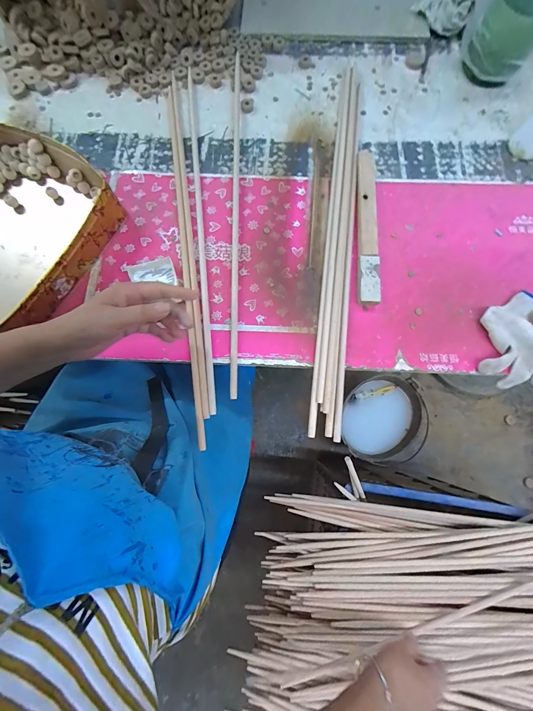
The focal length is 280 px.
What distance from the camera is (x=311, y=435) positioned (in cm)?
39.7

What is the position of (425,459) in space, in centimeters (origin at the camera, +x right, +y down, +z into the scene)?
(56.3, 36.6, 97.9)

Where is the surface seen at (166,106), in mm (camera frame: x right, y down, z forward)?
(-197, -492, 547)

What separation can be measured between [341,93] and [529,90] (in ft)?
1.142

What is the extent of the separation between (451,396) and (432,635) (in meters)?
0.773

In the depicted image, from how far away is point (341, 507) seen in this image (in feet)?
1.953

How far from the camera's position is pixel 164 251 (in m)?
0.472

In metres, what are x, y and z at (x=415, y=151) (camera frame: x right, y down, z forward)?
(0.279, -0.381, 0.516)

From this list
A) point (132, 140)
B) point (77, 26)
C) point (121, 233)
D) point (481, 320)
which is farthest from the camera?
point (77, 26)

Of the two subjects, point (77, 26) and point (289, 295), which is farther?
point (77, 26)

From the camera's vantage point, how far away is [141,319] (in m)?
0.337

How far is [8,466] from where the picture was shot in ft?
0.764

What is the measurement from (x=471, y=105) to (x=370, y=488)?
2.638ft

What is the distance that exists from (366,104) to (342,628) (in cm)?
97.8

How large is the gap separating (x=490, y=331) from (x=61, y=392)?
0.726m

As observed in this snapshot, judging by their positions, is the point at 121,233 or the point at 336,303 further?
the point at 121,233

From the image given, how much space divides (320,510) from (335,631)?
0.624 ft

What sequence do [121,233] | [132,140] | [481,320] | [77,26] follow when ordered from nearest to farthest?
[481,320] → [121,233] → [132,140] → [77,26]

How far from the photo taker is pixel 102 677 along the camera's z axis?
0.168 metres

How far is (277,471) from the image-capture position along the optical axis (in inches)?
39.06

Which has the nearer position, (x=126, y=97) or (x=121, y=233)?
(x=121, y=233)

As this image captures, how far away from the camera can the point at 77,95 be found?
22.25 inches

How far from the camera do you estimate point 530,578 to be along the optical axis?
52.3 cm
